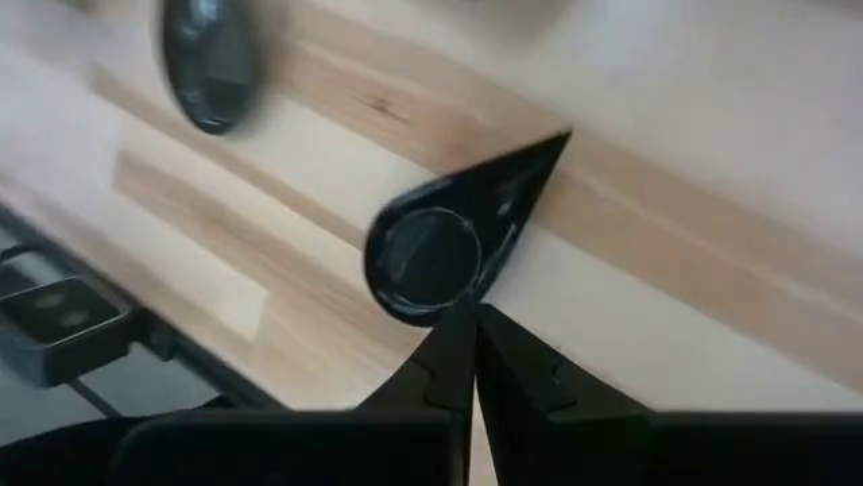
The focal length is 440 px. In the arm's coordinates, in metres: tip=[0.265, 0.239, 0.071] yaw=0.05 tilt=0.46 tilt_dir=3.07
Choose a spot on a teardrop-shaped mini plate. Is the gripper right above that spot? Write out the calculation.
Teardrop-shaped mini plate: pixel (445, 231)
Spot straight below the gripper: (534, 251)
Offset right in the picture ~ -0.027 m
Offset up in the picture ~ 0.008 m
Picture right, in the arm's axes = (cos(yaw), sin(yaw)) = (cos(0.05), sin(0.05)) = (0.999, 0.050)
Picture up, in the arm's axes = (-sin(yaw), cos(yaw)) = (-0.050, 0.999)
Move = offset right * picture right + offset up * picture up = -0.027 * (0.999, 0.050) + 0.008 * (-0.050, 0.999) = (-0.027, 0.007) m
New position = tip + move = (0.265, 0.239) + (-0.027, 0.007) = (0.238, 0.246) m
Distance to move = sqrt((-0.027)**2 + 0.007**2) = 0.028 m
Lined up (within 0.02 m)? 0.028 >= 0.02, so no
